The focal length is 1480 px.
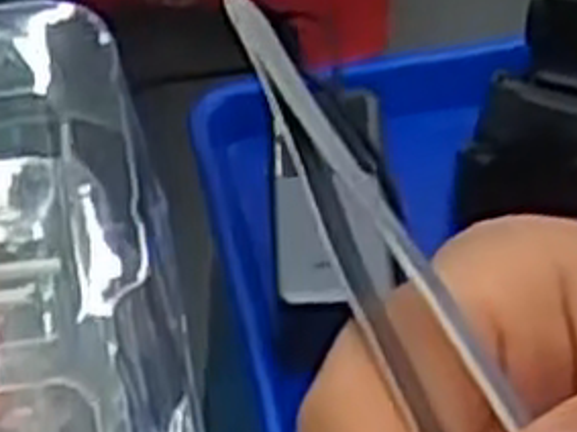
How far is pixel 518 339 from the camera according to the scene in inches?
8.19

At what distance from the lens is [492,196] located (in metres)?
0.684

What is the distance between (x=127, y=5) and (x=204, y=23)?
7.3 cm

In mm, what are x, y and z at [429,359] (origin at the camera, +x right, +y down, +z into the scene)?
(19, 20, 202)

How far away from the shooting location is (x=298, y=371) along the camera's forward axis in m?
0.660

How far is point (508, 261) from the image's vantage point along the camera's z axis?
0.214m

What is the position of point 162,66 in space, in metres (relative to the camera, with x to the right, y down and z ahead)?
(-0.111, -0.131, 1.306)

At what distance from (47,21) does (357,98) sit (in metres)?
0.490

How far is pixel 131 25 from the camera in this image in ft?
4.300

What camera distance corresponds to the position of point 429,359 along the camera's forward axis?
0.202 m

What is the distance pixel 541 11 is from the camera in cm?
70.0

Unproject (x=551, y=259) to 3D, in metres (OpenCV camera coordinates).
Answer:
(0.038, 0.006, 0.215)

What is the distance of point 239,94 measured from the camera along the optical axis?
73.0 centimetres

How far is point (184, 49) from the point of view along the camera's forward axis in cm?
131.6

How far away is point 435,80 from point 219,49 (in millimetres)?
583
